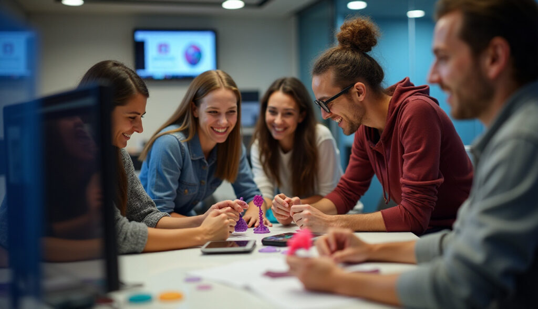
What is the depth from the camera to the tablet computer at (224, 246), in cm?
148.6
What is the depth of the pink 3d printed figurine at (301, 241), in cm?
111.7
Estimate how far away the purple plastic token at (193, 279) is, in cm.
117.3
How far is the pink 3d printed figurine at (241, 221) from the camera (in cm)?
189.5
